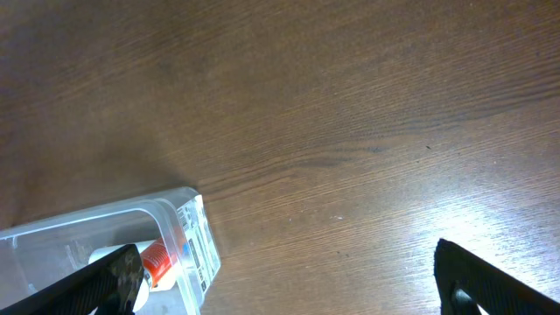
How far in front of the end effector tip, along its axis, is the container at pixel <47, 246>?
0.222 m.
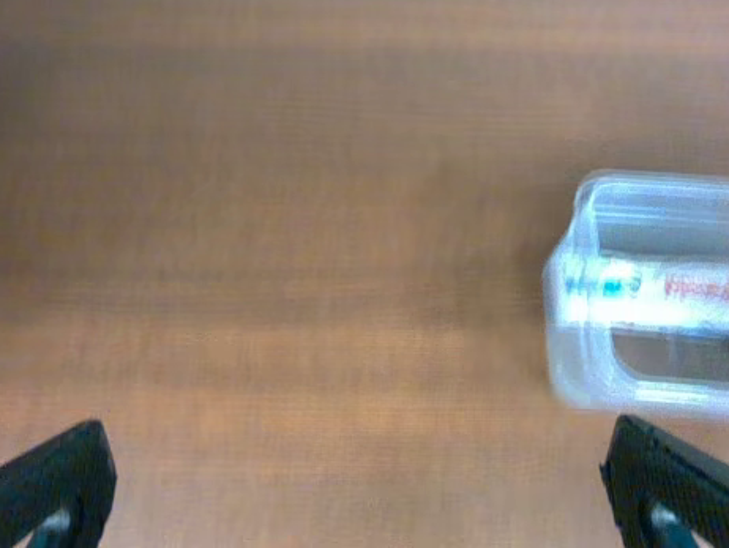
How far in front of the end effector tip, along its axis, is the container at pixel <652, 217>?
0.245 m.
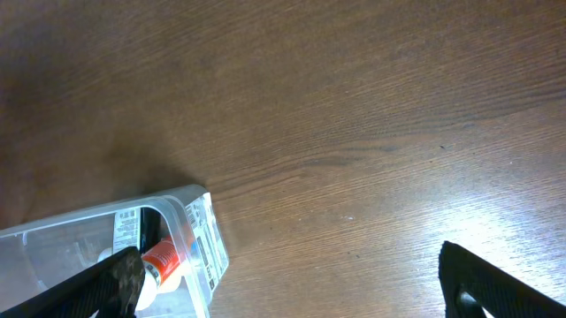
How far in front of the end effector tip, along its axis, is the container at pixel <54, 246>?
0.228 m.
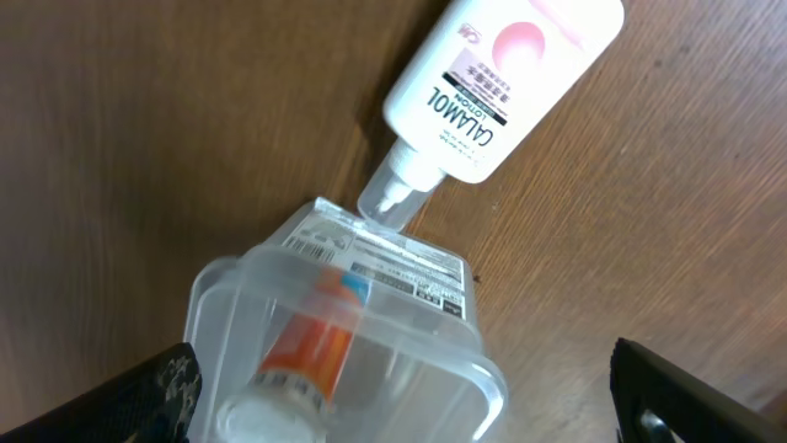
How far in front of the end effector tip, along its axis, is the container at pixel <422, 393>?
0.044 m.
